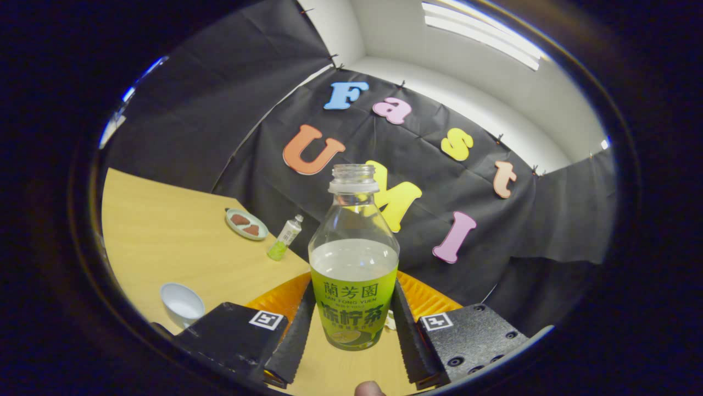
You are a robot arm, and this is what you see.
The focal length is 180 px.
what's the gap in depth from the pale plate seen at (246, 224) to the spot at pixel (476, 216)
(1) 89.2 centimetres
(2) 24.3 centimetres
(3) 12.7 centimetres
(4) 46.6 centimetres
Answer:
(3) 12.7 centimetres
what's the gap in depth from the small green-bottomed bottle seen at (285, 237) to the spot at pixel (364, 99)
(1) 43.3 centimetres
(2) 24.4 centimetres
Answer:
(1) 43.3 centimetres
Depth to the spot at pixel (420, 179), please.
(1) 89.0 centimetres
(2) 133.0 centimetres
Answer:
(1) 89.0 centimetres
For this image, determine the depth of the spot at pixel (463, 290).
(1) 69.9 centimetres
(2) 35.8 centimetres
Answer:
(1) 69.9 centimetres
